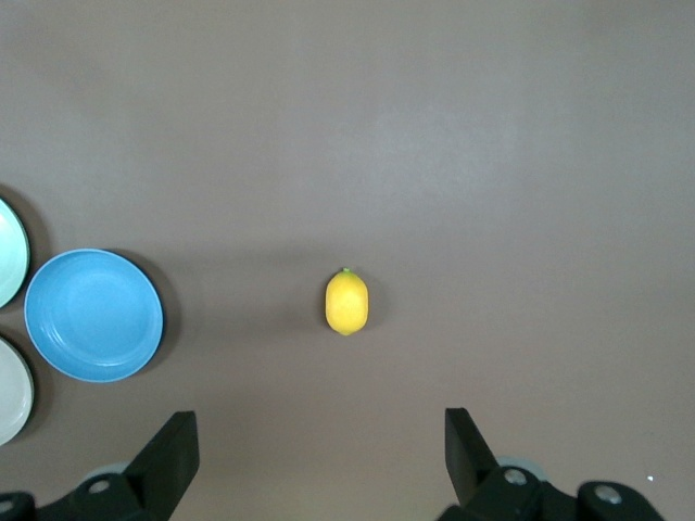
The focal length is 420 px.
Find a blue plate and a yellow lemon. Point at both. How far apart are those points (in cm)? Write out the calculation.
Blue plate: pixel (92, 308), depth ≈ 60.9 cm
Yellow lemon: pixel (345, 290), depth ≈ 56.0 cm
Difference in the image plane ≈ 37.1 cm
Depth difference = 60.9 - 56.0 = 4.9 cm
Straight-line distance = √(difference in the image plane² + depth difference²) = √(37.1² + 4.9²) = 37.4 cm
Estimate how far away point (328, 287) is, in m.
0.583
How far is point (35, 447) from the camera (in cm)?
65.0
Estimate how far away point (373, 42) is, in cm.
56.6
